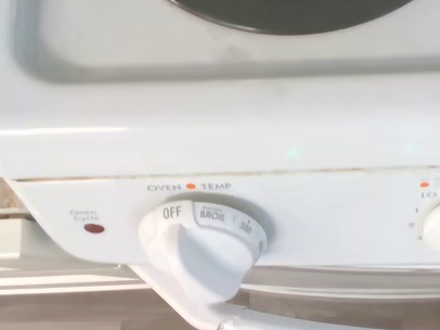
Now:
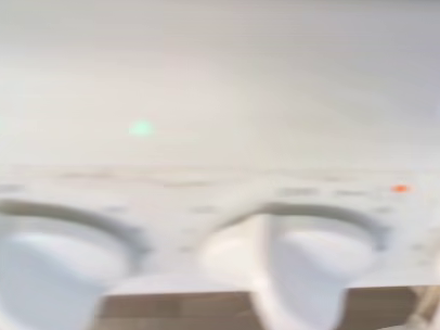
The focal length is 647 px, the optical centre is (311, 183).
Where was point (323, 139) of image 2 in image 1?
out of view
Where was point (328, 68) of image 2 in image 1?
out of view
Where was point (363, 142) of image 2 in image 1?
out of view
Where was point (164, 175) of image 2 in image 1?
out of view
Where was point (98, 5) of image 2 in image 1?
out of view
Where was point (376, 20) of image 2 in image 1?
out of view
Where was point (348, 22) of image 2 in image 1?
out of view
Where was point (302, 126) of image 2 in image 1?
out of view
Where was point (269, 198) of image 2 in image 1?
out of view
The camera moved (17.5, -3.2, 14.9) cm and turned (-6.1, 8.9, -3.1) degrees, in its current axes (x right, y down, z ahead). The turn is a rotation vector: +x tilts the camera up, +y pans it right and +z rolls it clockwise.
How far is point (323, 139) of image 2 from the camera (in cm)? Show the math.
Same point in image 1: out of view, so can't triangulate
Depth ≈ 14.4 cm
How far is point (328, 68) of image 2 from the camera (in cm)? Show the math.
Same point in image 1: out of view, so can't triangulate
Depth ≈ 13.4 cm
